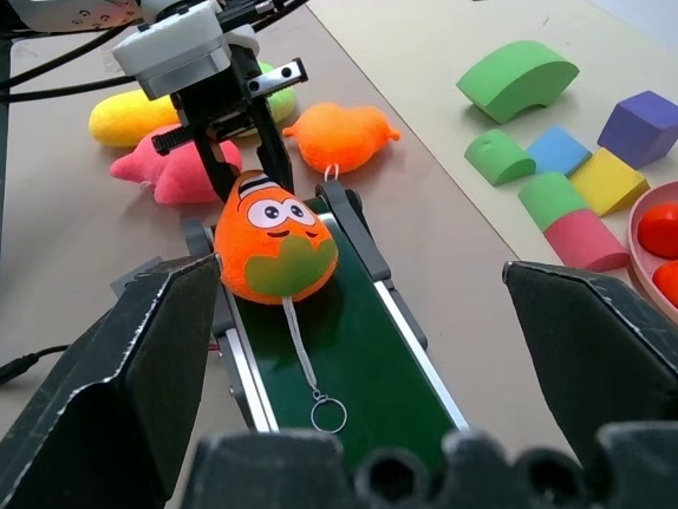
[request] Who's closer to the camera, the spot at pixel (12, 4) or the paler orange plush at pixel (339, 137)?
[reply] the spot at pixel (12, 4)
